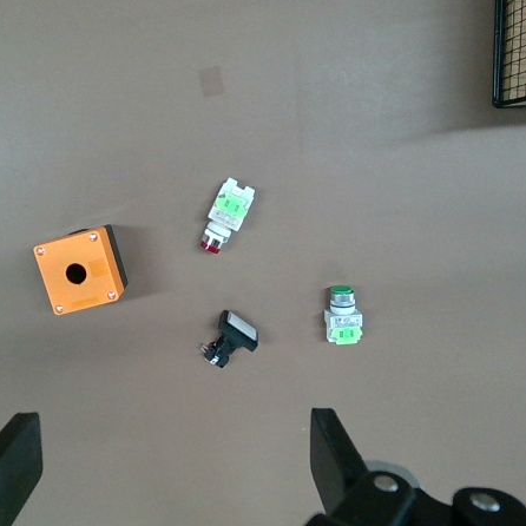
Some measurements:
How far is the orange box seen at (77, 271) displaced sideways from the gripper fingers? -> left: 12.8 cm
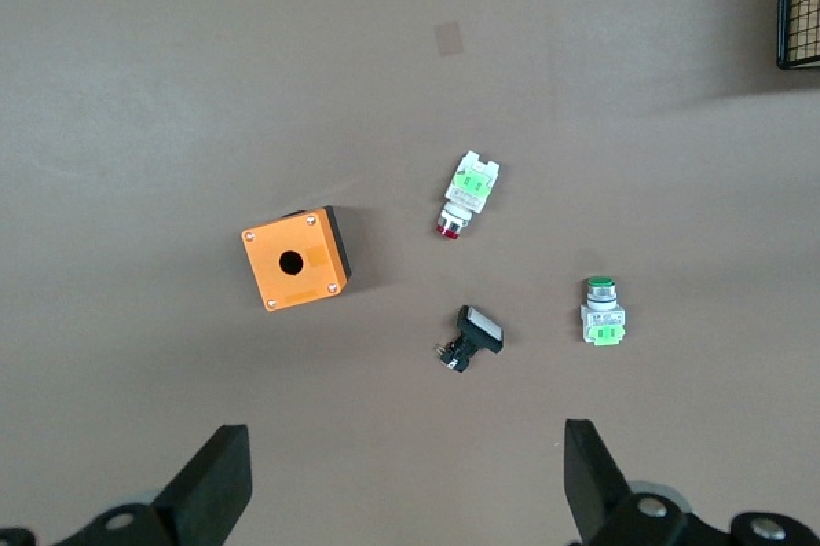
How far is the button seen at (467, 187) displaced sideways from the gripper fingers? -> right: 3.1 cm
